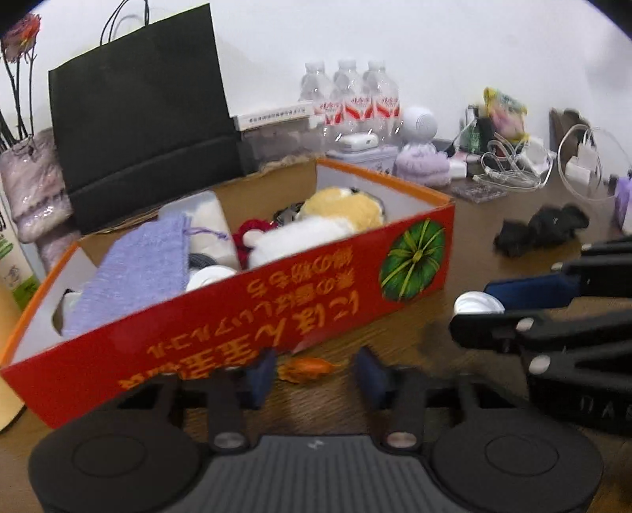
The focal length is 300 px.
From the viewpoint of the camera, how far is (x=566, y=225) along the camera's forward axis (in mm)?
231

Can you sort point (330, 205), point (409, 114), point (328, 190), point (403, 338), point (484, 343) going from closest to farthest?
point (484, 343) < point (403, 338) < point (330, 205) < point (328, 190) < point (409, 114)

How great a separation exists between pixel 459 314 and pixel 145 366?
0.166 m

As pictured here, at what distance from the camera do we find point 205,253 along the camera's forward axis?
0.708 feet

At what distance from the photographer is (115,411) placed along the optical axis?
0.061 metres

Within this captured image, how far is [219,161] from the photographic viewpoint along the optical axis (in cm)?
34.6

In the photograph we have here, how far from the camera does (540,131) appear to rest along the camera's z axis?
675 millimetres

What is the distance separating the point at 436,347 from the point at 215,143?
342 mm

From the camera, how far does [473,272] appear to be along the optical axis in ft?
0.740

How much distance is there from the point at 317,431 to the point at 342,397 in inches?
0.94

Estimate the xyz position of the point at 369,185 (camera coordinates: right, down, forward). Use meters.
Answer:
(0.049, -0.093, 0.262)

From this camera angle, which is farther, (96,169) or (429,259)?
(96,169)

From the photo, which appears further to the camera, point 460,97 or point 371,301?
point 460,97

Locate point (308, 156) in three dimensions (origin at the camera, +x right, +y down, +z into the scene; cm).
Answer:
(-1.3, -17.8, 38.1)

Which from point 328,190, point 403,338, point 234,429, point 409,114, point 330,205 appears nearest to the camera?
point 234,429

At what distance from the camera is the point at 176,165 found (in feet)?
1.078

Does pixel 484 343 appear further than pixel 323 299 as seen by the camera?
No

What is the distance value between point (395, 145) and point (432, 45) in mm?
281

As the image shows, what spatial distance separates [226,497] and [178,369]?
0.119 meters

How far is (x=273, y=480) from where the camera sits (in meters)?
0.048

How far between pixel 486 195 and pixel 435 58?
0.371 m

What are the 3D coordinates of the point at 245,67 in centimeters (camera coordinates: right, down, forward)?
(-11.8, -35.8, 37.7)

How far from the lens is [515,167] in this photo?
0.477 metres
